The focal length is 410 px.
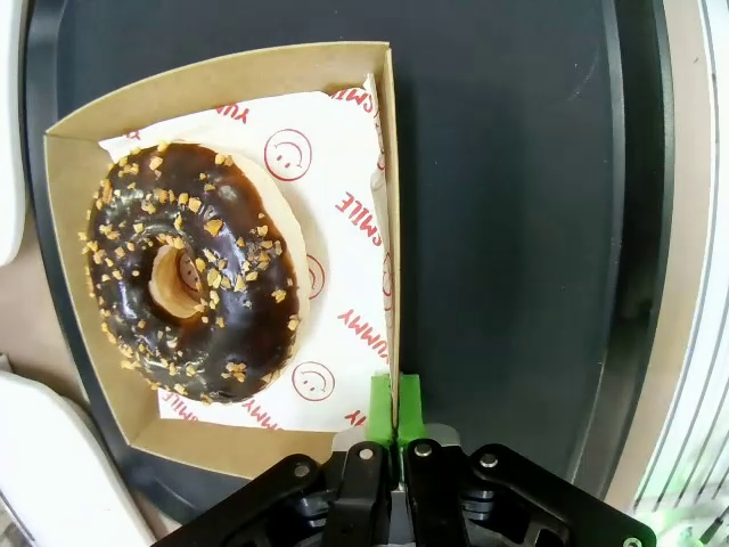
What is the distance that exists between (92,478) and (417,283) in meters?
0.27

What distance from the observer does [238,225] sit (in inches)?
4.48

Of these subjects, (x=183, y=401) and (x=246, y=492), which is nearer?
(x=246, y=492)

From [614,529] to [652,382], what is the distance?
0.10 m

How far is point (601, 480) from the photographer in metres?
0.16

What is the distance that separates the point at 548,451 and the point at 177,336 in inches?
6.18

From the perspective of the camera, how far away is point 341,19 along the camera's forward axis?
116 millimetres

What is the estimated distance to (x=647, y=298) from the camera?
0.426ft

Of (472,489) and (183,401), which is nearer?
(472,489)

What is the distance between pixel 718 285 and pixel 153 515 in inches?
18.14

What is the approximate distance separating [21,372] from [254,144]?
0.25m

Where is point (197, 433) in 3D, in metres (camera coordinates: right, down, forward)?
(-0.085, 0.067, 0.179)

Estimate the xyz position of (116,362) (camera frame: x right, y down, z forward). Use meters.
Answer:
(-0.116, 0.031, 0.160)

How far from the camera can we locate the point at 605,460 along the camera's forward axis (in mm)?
156

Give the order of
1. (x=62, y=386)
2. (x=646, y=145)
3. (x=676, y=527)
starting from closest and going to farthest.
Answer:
(x=646, y=145) < (x=62, y=386) < (x=676, y=527)

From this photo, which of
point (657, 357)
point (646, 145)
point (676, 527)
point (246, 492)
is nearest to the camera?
point (246, 492)

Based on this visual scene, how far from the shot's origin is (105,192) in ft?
0.39

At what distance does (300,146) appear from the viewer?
0.433 feet

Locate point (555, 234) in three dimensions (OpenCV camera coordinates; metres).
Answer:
(0.062, -0.021, 0.130)

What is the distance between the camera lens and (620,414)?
0.483 ft

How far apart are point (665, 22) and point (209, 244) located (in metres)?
0.17

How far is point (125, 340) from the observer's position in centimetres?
13.3

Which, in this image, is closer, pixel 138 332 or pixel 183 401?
pixel 138 332
